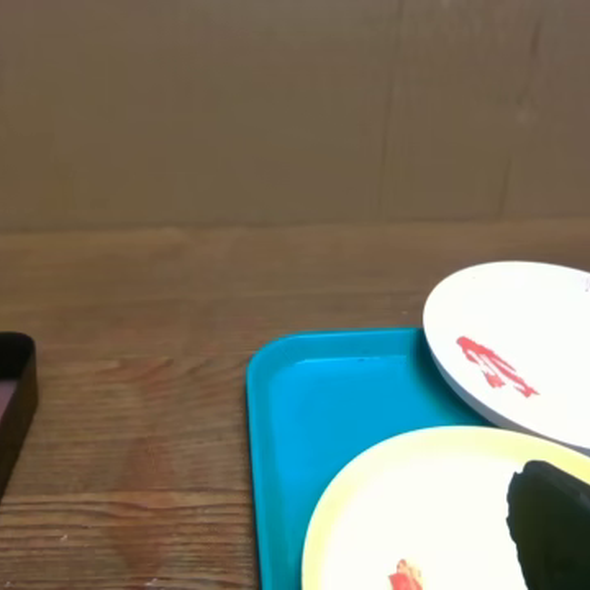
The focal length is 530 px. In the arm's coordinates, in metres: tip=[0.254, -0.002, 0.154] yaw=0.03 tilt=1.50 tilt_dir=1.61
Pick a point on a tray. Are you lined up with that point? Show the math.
Tray: pixel (292, 410)
Spot straight below the gripper: below the picture
Error right in the picture ≈ 0.024 m
Error up in the picture ≈ 0.198 m
Picture right, in the arm's axes = (cos(yaw), sin(yaw)) = (cos(0.03), sin(0.03)) = (1.000, 0.030)
Picture up, in the arm's axes = (-sin(yaw), cos(yaw)) = (-0.030, 1.000)
Move = error right × picture right + error up × picture up = 0.024 × (1.000, 0.030) + 0.198 × (-0.030, 1.000) = (0.018, 0.199) m
Goal = tip + move = (0.254, -0.002) + (0.018, 0.199) = (0.272, 0.197) m
Distance to move = √(0.018² + 0.199²) = 0.200 m
Lined up (within 0.02 m)? 0.200 ≥ 0.02, so no
